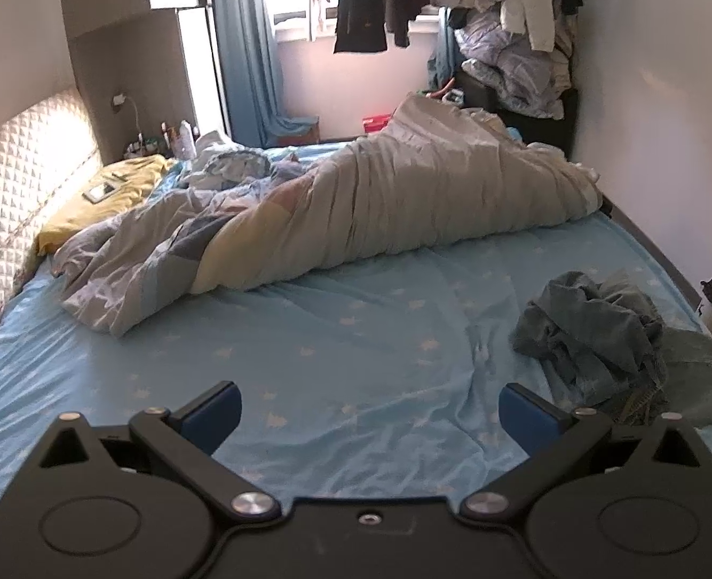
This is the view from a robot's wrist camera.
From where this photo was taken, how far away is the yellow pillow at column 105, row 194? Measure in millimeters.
about 1214 mm
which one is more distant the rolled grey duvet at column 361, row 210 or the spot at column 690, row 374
the rolled grey duvet at column 361, row 210
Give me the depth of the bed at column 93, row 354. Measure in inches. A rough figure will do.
about 28 in
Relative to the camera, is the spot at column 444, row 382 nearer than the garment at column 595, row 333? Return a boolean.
false
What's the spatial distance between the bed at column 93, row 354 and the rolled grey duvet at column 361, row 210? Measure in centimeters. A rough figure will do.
about 66 cm
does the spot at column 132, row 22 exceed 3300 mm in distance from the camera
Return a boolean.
false
